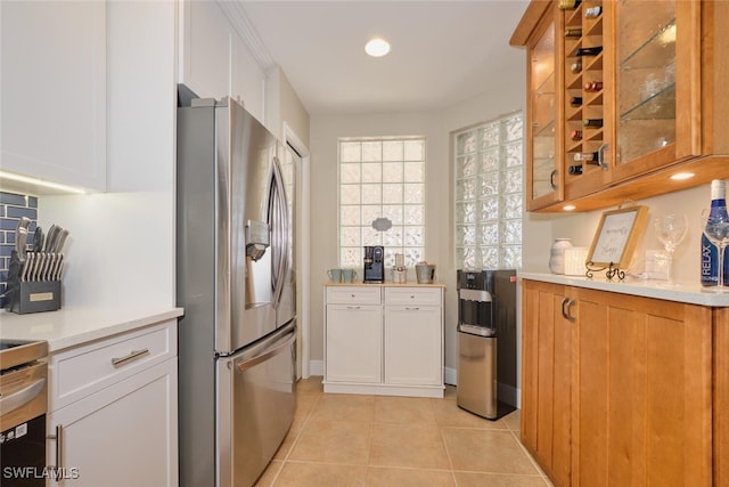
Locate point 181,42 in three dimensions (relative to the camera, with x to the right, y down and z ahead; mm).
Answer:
(-781, -857, 1447)

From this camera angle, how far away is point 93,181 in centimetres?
138

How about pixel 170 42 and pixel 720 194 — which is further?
pixel 170 42

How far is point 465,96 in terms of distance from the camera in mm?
3068

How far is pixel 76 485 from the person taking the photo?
92 centimetres

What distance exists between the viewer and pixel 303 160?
3398mm

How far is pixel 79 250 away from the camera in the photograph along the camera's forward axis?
1.45m

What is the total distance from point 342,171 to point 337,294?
1331 mm

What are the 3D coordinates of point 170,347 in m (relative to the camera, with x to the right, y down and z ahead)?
(-0.76, 0.41, 1.33)

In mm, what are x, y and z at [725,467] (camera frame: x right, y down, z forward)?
(884, 548, 831)

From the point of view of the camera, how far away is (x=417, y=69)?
263 centimetres

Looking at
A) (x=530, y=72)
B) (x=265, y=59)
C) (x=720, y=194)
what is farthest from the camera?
(x=265, y=59)

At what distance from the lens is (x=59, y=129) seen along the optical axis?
1.23 m

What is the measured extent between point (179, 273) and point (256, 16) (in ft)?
5.34

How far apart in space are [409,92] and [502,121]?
0.85 metres

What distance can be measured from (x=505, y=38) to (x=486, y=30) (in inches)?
7.2

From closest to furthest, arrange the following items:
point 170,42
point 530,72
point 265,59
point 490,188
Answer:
point 170,42
point 530,72
point 265,59
point 490,188

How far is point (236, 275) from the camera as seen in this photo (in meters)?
1.44

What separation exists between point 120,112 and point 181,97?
0.25 meters

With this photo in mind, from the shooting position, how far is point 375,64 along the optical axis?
256cm

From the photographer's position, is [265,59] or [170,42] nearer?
[170,42]

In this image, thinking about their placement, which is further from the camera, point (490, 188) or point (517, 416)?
point (490, 188)

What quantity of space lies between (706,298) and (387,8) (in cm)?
201
